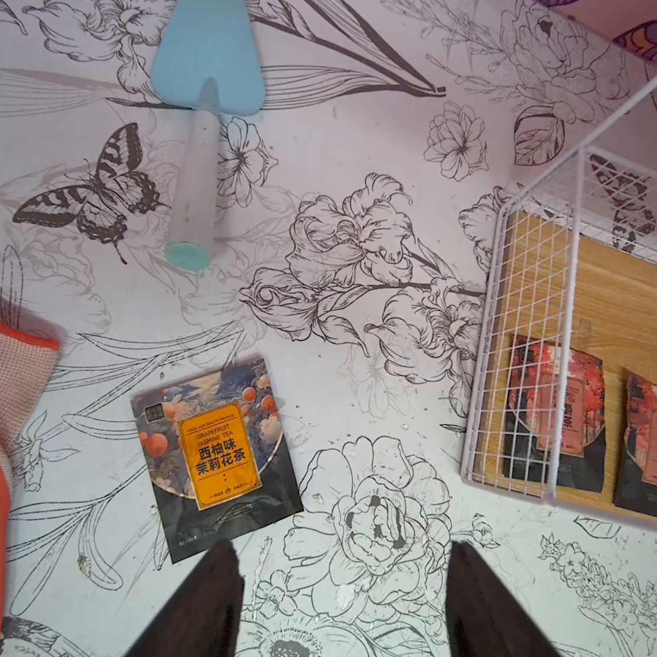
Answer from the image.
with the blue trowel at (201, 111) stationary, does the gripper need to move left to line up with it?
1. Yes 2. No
1. Yes

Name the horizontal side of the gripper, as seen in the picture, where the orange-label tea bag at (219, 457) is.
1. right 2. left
2. left

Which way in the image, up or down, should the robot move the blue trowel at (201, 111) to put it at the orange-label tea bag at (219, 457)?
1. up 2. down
2. down

